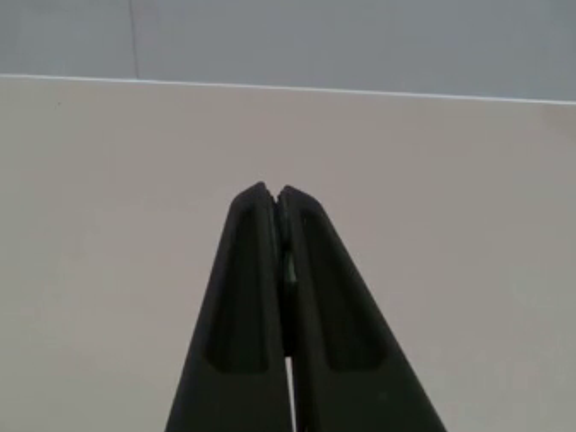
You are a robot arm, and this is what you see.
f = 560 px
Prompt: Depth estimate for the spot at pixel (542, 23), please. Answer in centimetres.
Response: 71.6 cm

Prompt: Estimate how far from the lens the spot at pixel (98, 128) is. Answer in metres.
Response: 0.543 m

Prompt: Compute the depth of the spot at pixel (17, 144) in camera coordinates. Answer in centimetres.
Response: 51.7 cm

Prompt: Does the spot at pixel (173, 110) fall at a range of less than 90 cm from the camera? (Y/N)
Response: Y

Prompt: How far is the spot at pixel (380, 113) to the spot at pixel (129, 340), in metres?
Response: 0.361 m

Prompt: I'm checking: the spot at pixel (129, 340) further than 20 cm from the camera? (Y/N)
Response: Y

